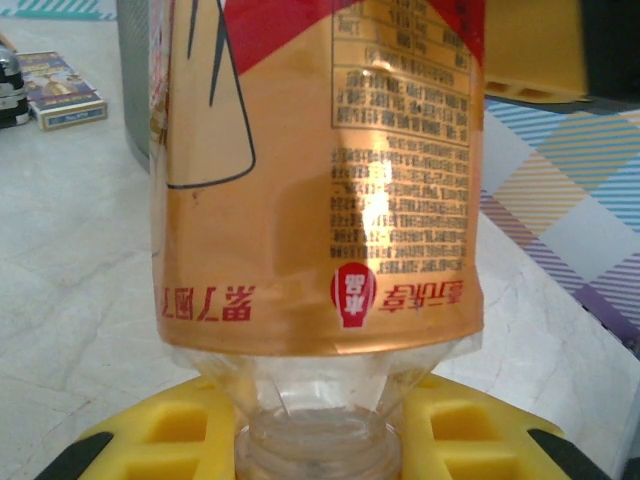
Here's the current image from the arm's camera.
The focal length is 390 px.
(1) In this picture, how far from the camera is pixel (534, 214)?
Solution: Pixel (534, 214) sits about 55.1 cm away.
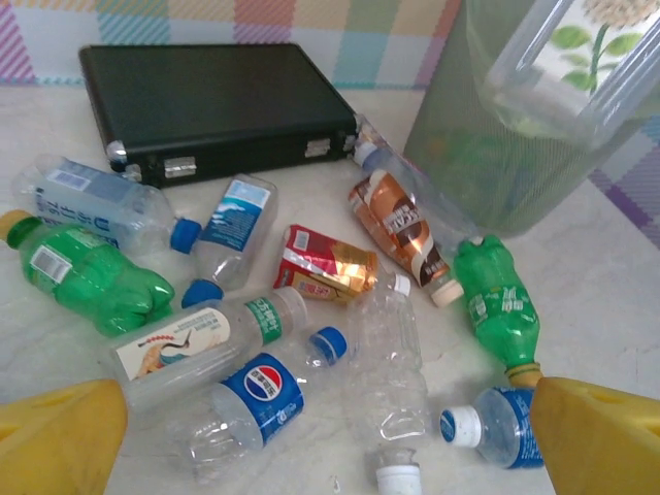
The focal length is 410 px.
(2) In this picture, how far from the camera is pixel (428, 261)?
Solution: Pixel (428, 261) sits about 42.6 cm away.
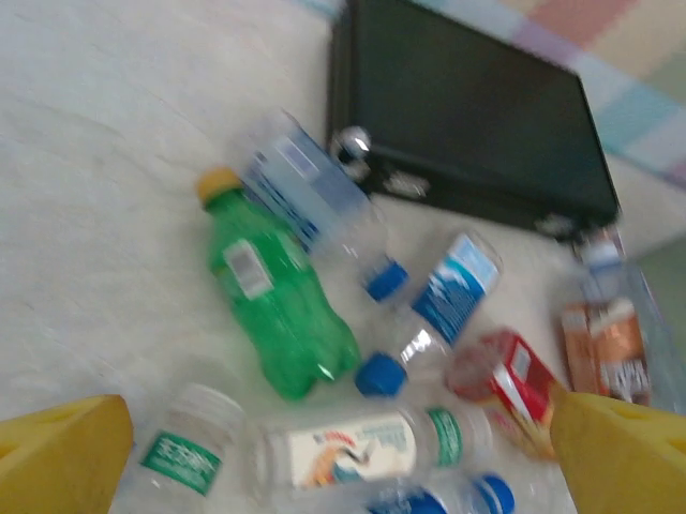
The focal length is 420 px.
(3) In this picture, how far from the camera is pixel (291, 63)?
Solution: Pixel (291, 63) sits about 40.6 cm away.
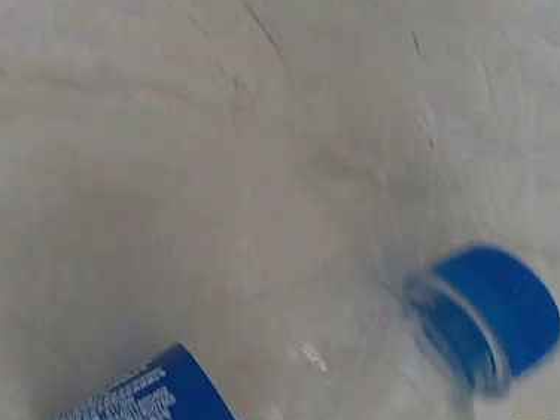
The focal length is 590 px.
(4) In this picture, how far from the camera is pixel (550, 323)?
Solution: Pixel (550, 323) sits about 13.5 cm away.
